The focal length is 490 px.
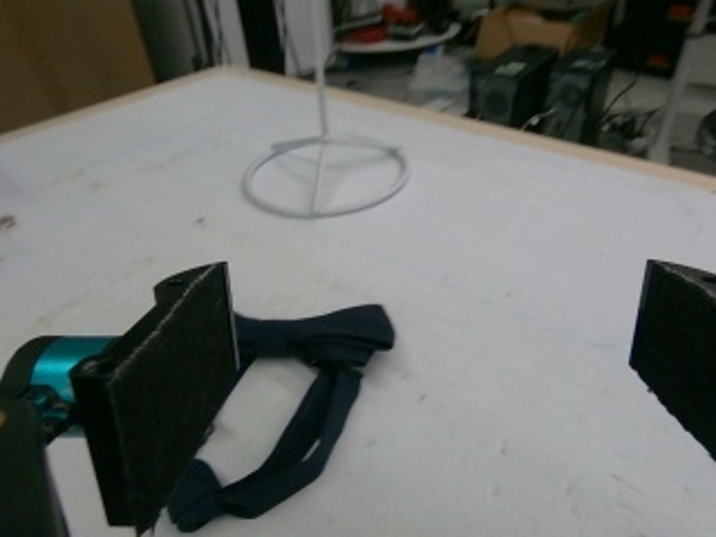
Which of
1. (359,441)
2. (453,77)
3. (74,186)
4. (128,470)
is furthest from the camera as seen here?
(453,77)

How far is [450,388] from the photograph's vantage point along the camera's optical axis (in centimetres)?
22.9

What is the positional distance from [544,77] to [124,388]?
180.3 centimetres

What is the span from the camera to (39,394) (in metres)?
0.069

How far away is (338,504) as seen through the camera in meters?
0.190

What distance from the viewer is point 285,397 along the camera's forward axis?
0.232m

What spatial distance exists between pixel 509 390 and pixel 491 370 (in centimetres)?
1.4

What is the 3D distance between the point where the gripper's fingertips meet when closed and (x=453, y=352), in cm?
14.4

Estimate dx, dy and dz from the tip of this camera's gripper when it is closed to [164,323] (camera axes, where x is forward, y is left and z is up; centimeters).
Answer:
(-3.9, 4.3, -0.2)

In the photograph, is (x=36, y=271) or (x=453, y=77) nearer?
(x=36, y=271)

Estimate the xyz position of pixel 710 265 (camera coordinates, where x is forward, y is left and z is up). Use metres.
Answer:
(0.282, -0.214, 0.002)

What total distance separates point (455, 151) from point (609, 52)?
5.373ft

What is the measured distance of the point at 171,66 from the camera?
7.587 ft

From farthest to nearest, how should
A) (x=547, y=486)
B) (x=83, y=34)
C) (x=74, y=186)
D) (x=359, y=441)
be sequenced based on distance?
1. (x=83, y=34)
2. (x=74, y=186)
3. (x=359, y=441)
4. (x=547, y=486)

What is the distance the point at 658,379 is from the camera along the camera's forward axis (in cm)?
8.8

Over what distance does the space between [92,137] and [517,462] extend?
50.7cm

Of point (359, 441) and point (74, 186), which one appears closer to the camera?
point (359, 441)

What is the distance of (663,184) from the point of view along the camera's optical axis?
36.0cm

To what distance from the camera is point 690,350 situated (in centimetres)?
8.0

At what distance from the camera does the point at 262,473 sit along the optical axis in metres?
0.195

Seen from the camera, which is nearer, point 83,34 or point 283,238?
point 283,238

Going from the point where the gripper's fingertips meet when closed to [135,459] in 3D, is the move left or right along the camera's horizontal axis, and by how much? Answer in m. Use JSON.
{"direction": "left", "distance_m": 0.044}

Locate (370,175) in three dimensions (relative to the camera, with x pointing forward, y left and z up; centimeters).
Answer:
(40.4, -1.1, 7.7)

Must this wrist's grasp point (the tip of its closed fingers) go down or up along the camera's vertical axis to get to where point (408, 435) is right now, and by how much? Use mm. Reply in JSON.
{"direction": "down", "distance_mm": 66}

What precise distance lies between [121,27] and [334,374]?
6.686ft

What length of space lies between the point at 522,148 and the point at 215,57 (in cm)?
124.2

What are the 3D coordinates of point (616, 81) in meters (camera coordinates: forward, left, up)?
(2.380, -1.308, 0.945)
